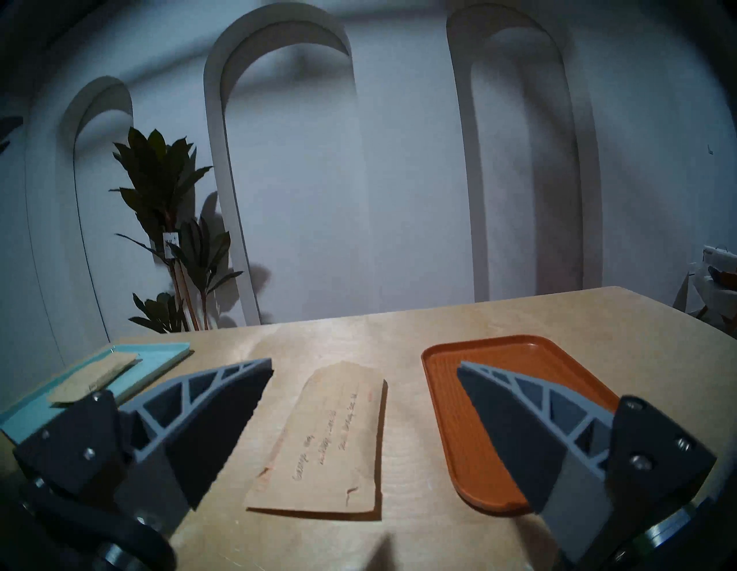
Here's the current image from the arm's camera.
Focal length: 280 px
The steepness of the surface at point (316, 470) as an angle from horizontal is 13°.
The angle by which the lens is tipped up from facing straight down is 76°.
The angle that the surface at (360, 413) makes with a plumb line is 76°.
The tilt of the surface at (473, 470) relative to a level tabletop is 1°.
